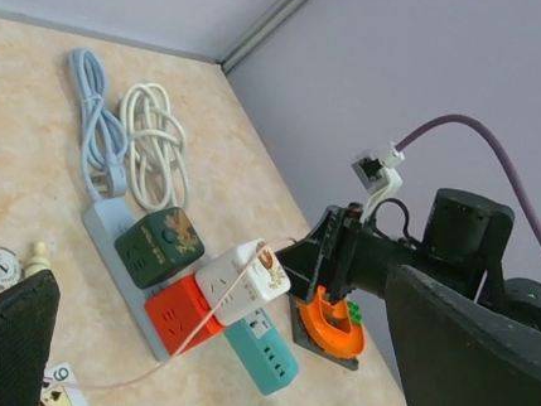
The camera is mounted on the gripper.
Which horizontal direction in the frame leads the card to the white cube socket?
Right
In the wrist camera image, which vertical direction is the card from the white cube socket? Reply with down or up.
Down
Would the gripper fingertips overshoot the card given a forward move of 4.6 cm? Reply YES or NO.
NO
